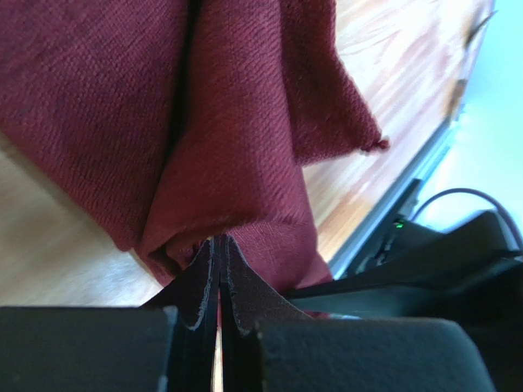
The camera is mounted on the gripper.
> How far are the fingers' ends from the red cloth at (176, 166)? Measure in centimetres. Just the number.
4.6
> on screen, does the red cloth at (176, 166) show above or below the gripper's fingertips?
above
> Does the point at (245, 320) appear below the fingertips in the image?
yes
